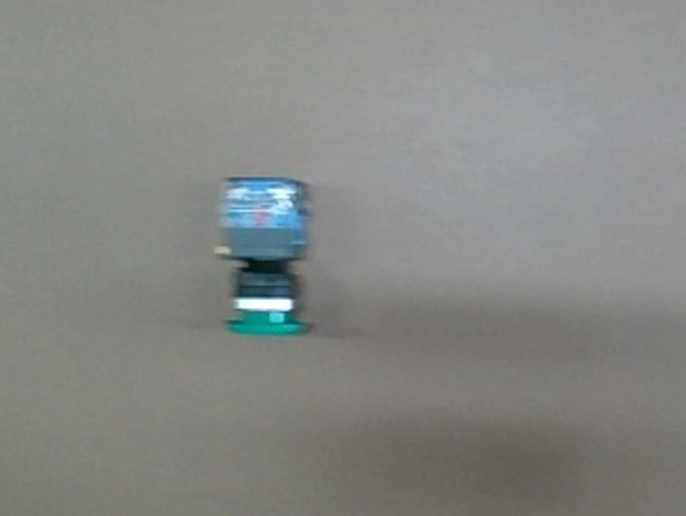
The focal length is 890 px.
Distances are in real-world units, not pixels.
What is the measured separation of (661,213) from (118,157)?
286 millimetres

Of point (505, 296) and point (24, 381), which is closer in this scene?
point (505, 296)

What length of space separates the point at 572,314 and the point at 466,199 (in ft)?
0.27

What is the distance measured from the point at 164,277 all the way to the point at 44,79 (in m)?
0.12

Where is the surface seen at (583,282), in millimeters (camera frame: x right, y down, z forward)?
(125, 13, 451)

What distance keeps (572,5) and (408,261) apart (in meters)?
0.16

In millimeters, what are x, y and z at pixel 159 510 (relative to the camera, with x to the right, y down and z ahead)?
(-96, 136, 502)

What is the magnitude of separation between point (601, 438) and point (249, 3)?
29.2 centimetres

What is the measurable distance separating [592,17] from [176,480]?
0.33m

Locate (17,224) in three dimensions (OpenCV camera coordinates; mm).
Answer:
(-170, -18, 508)

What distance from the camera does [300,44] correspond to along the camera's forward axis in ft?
1.55

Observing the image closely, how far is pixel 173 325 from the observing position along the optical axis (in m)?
0.49

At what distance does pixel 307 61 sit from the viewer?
473 mm

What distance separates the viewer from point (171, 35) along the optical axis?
0.49 metres

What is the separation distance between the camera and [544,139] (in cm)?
45.1

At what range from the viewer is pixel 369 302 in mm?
474

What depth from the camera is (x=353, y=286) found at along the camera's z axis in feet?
1.56

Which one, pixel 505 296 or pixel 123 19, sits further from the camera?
pixel 123 19

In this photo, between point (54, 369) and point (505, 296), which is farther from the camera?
point (54, 369)

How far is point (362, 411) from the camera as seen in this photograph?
478 mm

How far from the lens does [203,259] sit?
0.49 metres
